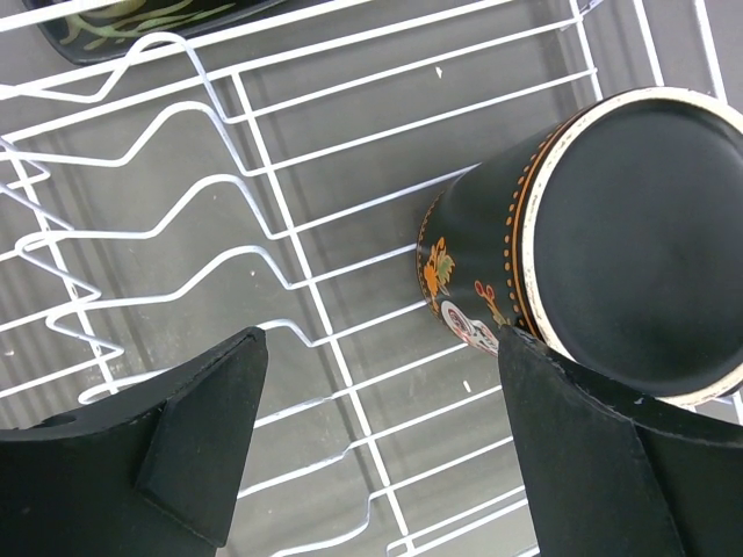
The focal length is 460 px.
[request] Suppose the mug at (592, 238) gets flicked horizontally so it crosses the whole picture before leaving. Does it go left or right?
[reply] left
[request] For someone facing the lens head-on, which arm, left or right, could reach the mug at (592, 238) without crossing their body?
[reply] left
